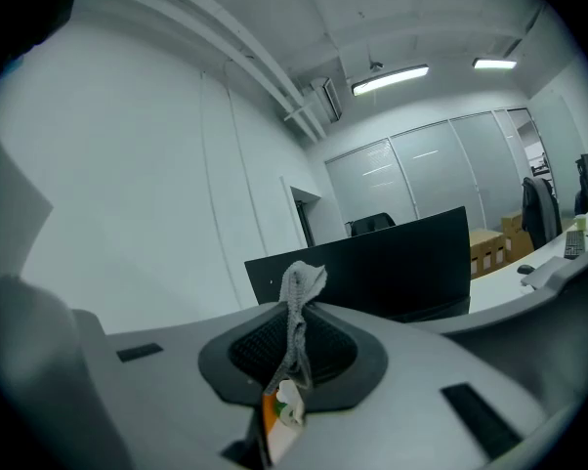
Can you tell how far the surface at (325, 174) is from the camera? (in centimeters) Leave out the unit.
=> 247.3
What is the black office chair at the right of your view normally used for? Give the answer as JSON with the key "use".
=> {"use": "sitting on"}
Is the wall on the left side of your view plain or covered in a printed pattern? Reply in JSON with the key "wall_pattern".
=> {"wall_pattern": "plain"}
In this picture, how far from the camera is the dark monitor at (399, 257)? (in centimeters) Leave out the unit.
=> 29.0
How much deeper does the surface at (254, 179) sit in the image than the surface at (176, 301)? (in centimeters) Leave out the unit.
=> 61.1
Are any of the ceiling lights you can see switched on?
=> Yes, the ceiling lights are on.
